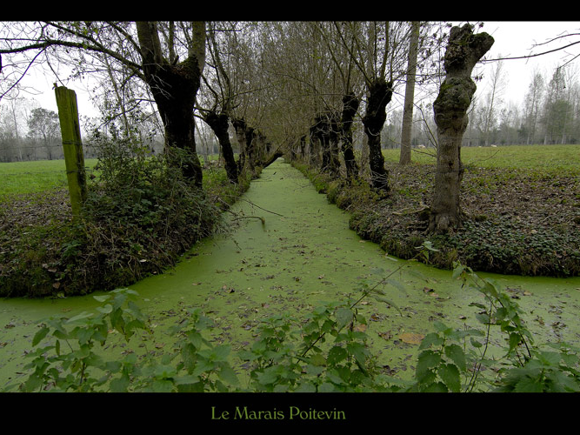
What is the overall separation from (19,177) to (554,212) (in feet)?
63.2

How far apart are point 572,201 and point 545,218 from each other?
1.22m

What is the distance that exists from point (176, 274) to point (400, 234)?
338cm

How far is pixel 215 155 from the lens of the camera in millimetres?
26285

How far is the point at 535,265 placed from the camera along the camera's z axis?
4.01 metres

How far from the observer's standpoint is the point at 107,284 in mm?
3687

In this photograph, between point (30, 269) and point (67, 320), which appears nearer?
point (67, 320)

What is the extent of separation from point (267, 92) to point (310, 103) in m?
2.59

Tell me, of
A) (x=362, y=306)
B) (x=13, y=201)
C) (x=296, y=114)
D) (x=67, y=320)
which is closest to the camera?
(x=67, y=320)

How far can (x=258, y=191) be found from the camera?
37.2 feet

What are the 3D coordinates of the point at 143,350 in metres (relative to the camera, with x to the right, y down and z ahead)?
(-1.15, 1.04, 2.49)

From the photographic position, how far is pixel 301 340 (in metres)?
2.52

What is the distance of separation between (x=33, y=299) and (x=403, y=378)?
378 centimetres

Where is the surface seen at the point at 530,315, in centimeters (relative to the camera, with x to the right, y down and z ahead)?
(227, 92, 311)

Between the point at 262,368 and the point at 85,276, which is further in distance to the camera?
the point at 85,276

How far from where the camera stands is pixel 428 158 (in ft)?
58.3

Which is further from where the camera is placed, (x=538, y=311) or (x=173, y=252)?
(x=173, y=252)

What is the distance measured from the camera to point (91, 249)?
377cm

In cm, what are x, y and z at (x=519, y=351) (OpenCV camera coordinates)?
(157, 92, 226)

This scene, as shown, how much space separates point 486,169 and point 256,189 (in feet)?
26.5

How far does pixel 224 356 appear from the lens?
1.20m

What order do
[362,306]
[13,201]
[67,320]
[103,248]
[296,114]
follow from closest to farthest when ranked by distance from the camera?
[67,320], [362,306], [103,248], [13,201], [296,114]

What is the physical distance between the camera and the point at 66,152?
4.04 meters
